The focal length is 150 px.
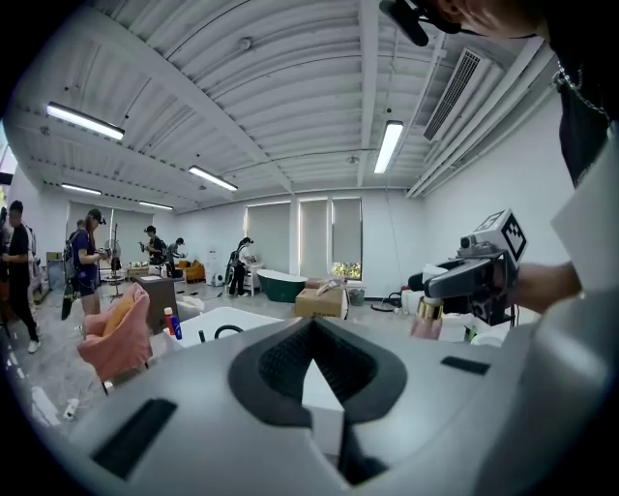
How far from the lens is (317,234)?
12.456 feet

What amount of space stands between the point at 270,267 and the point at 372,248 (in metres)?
2.807

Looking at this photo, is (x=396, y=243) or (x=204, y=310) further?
(x=396, y=243)

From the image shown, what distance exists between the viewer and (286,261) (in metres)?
3.939

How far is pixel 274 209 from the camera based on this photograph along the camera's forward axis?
13.384ft

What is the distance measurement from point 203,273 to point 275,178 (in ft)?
14.367

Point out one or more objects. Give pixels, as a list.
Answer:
- bottle (427, 319)

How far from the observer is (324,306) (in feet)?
6.891

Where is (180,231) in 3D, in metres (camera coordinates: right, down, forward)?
(-5.529, -0.724, 4.944)

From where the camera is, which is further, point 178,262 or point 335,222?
point 178,262

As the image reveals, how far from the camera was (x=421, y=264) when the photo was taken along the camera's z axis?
2983 millimetres

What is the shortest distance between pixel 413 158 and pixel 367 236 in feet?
6.464

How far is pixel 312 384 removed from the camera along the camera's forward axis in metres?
0.537

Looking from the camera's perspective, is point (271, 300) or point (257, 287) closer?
point (271, 300)

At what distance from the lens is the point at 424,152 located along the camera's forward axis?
186.1cm

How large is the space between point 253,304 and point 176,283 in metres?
3.336

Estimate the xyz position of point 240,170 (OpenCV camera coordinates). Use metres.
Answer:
(-1.531, -1.677, 2.772)

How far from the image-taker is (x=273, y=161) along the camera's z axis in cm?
221.5
